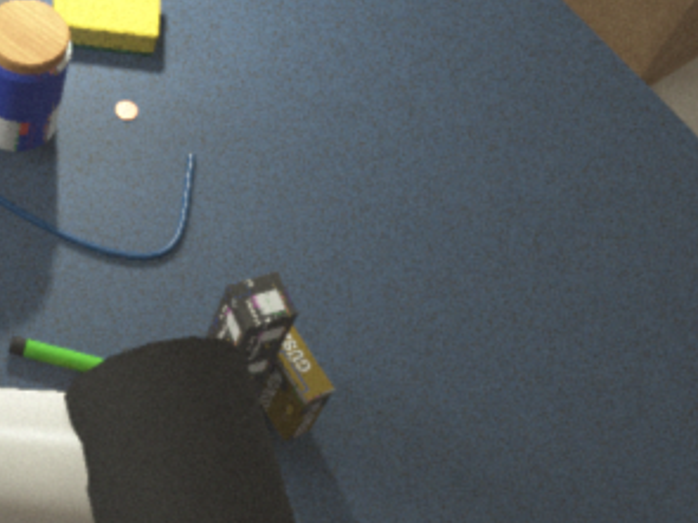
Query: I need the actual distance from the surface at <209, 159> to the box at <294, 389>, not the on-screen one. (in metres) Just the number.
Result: 0.27
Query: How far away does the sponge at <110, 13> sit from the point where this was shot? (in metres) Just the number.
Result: 1.52
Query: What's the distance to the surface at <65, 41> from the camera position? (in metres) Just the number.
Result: 1.37
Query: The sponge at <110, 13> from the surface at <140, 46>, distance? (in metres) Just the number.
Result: 0.04
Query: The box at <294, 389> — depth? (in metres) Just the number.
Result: 1.33
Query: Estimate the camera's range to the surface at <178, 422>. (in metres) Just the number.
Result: 0.89
